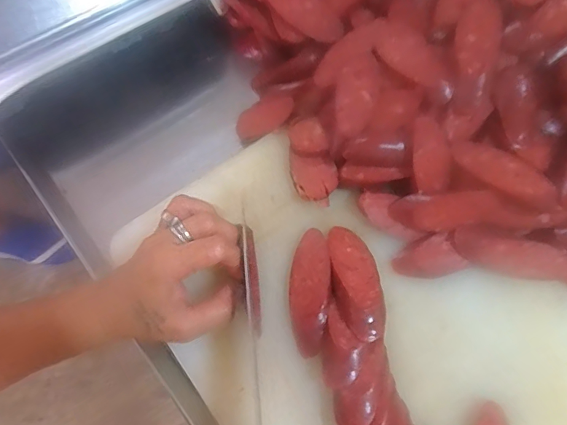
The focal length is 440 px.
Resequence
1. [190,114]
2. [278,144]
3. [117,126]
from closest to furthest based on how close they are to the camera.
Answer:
1. [278,144]
2. [117,126]
3. [190,114]

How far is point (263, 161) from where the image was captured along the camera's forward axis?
42.0 cm

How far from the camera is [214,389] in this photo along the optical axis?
34.9cm

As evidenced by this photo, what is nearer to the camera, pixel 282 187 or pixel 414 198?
pixel 414 198

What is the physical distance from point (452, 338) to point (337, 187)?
0.537 feet

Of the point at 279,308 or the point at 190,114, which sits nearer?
the point at 279,308

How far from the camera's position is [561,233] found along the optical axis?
0.37 m

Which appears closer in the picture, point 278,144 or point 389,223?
point 389,223

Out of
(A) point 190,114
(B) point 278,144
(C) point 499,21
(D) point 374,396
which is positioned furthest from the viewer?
(A) point 190,114

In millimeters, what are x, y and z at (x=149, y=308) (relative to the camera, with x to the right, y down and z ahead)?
(-94, 67, 319)

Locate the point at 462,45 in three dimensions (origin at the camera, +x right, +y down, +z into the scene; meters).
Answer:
(0.150, -0.140, 0.357)

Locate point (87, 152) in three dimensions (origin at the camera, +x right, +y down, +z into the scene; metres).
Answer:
(-0.226, -0.070, 0.530)

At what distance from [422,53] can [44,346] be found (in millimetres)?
375

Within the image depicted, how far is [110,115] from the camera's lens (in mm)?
516

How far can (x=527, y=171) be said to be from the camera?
0.34 m

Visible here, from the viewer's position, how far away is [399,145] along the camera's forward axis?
36.9 centimetres

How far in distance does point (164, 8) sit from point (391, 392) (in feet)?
1.34

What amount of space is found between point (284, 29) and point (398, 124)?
0.16 m

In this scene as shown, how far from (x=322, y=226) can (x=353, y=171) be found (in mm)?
58

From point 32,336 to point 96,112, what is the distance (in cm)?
27.0

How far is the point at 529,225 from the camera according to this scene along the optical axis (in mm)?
358

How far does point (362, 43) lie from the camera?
1.309ft

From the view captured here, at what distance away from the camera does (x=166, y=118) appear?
56.8 cm
